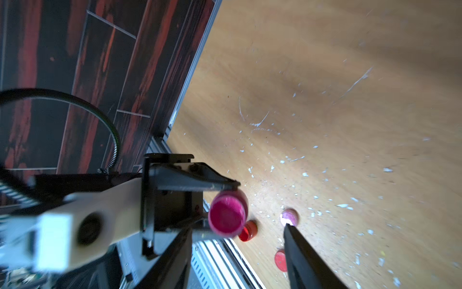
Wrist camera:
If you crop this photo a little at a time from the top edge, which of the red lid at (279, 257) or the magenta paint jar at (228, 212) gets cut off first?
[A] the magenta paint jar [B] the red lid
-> A
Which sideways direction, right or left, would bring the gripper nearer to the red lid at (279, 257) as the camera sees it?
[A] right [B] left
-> A
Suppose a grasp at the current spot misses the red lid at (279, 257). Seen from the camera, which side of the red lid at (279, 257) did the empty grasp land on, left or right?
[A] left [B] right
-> A
